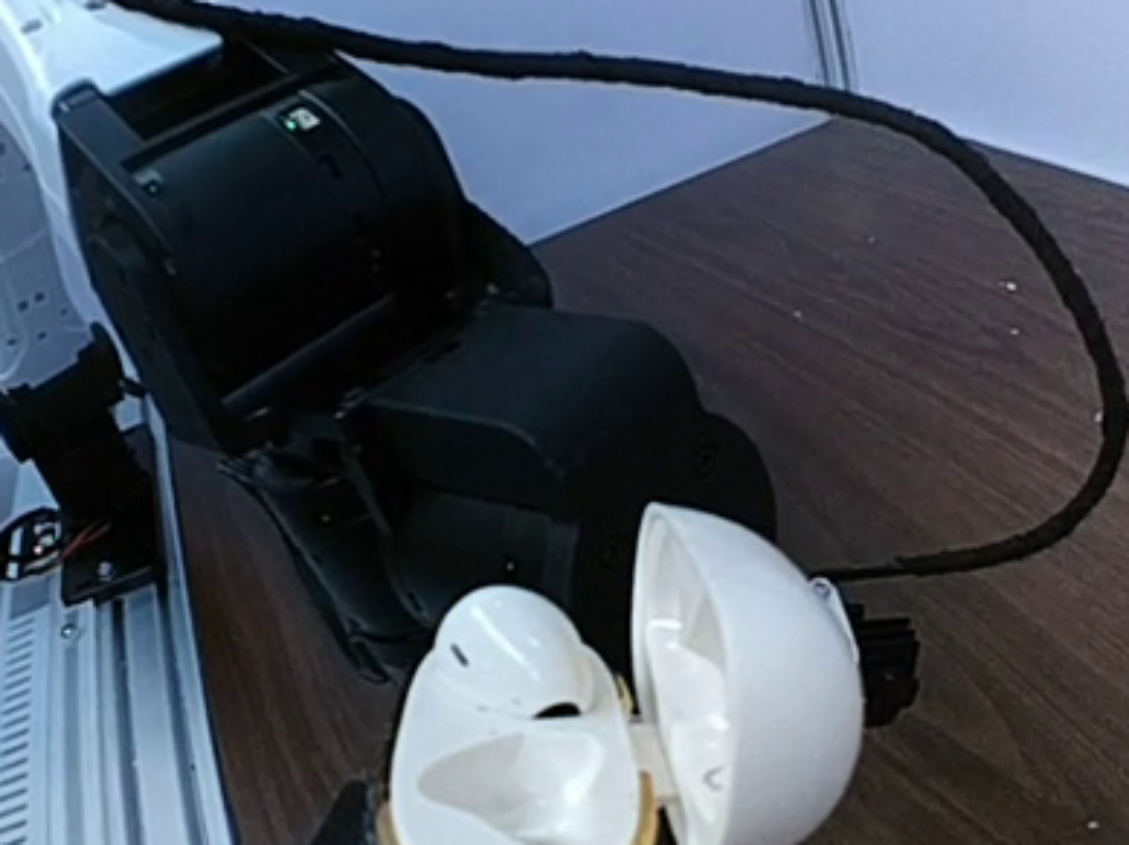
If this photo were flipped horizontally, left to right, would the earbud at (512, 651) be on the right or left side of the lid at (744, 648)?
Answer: right
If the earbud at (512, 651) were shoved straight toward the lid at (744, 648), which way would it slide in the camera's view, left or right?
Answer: right
